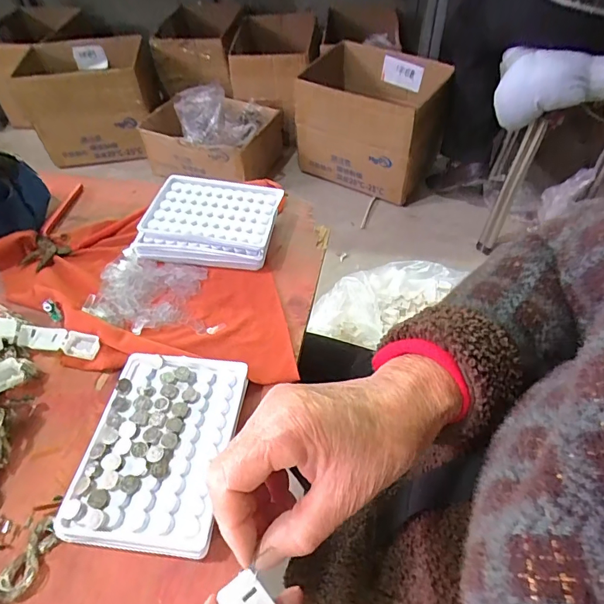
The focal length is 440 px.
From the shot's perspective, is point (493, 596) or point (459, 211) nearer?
point (493, 596)

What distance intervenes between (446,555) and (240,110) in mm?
1483

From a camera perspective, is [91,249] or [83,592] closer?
[83,592]

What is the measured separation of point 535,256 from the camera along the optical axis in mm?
314

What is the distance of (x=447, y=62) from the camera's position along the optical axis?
1.18m

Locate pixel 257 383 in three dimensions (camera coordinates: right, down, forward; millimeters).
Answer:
(-36, 65, 350)

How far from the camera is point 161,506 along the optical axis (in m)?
0.27

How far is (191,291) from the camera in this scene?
0.42 metres

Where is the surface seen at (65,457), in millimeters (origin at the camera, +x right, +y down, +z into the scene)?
(-170, 112, 315)

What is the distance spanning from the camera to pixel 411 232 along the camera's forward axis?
4.095 feet

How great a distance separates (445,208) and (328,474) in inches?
48.48

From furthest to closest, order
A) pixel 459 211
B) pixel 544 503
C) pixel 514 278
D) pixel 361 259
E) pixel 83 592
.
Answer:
pixel 459 211
pixel 361 259
pixel 514 278
pixel 83 592
pixel 544 503

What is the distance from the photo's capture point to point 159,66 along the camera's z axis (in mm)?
1635

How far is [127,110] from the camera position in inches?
59.75

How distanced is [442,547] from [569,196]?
124.4 centimetres

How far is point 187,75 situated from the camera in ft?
5.40

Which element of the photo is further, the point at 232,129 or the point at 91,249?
the point at 232,129

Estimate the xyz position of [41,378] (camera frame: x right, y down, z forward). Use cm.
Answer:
(-21.4, 6.3, 36.0)

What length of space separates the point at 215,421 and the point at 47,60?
197.9 cm

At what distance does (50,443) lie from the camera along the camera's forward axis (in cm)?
32.4

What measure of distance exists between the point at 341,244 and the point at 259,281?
0.82 m

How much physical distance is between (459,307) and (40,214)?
0.45 metres

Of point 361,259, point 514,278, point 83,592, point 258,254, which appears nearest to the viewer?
point 83,592
